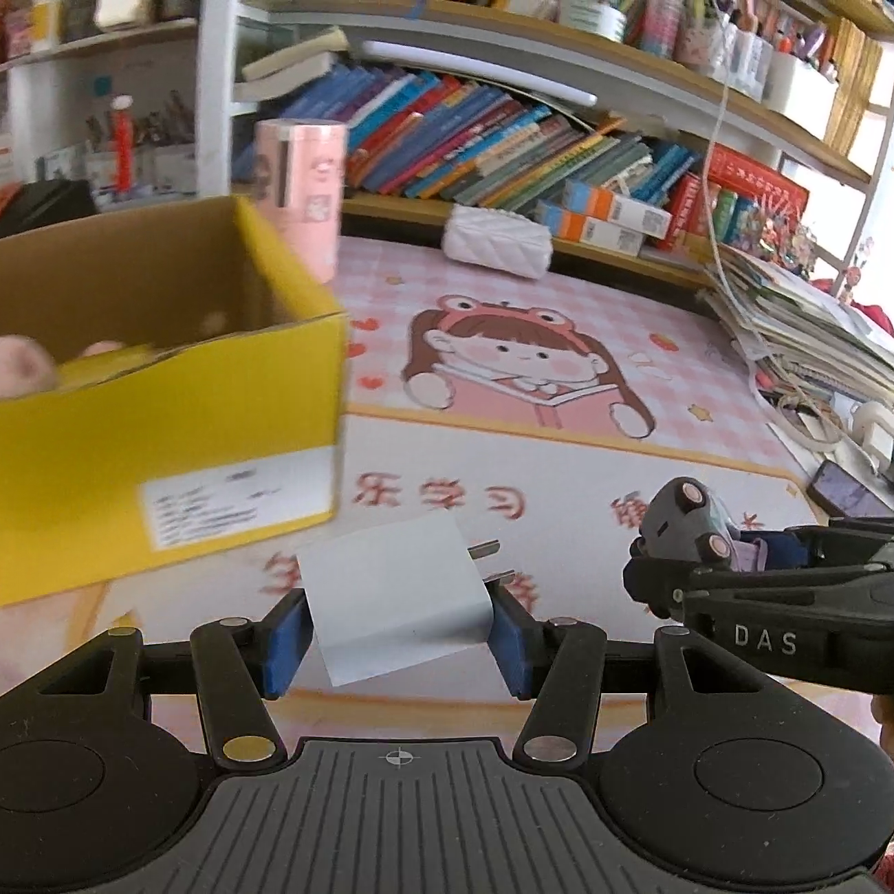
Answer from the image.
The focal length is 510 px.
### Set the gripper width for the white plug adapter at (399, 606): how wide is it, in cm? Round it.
5 centimetres.

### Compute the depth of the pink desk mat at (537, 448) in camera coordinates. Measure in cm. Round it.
33 centimetres.

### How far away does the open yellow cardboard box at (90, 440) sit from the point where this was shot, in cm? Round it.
16 centimetres.

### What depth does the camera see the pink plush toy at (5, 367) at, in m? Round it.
0.18 metres.

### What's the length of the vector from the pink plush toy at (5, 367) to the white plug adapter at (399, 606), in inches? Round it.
8 inches.

